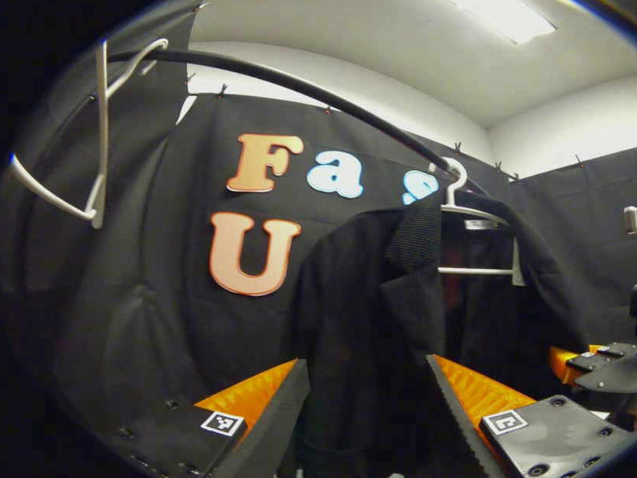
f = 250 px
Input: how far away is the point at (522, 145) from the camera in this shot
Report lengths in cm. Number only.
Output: 124.6
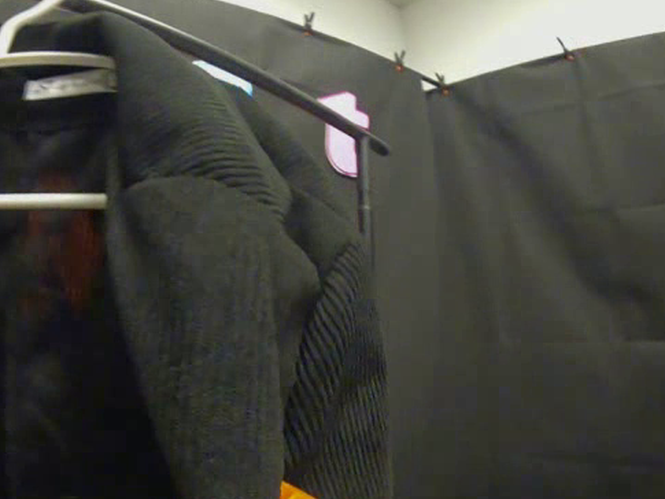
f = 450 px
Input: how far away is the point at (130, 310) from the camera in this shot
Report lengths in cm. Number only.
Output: 12.0
